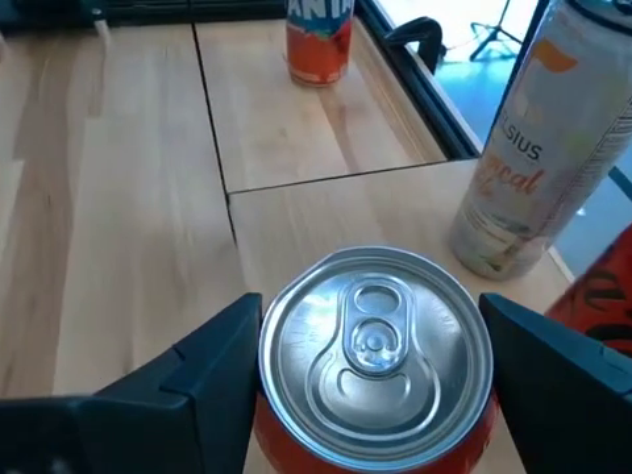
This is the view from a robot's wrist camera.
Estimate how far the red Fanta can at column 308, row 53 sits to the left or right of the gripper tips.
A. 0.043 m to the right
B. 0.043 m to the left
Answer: B.
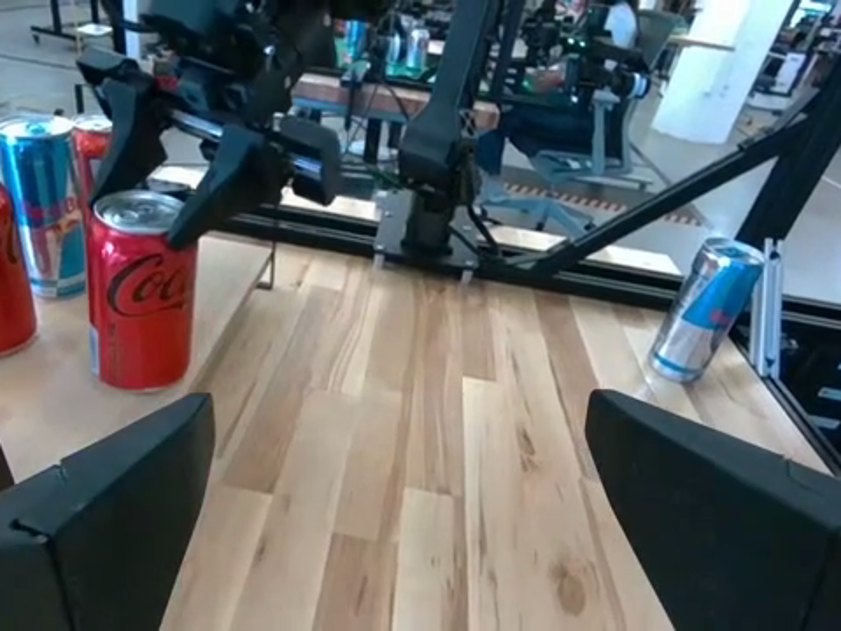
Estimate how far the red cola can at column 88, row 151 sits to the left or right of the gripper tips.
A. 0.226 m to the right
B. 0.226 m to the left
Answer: B.
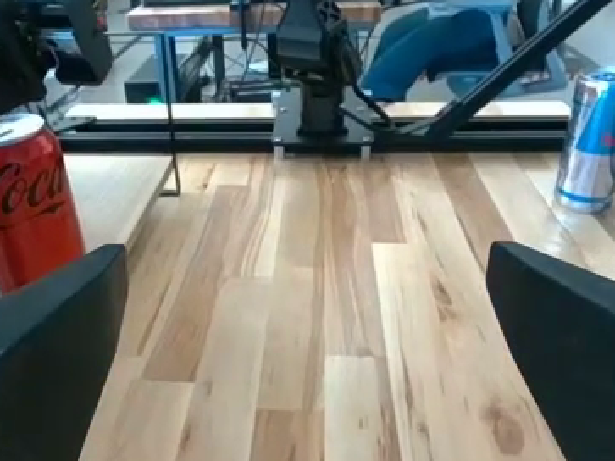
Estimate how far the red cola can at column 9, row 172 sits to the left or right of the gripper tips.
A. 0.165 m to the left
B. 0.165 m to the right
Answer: A.
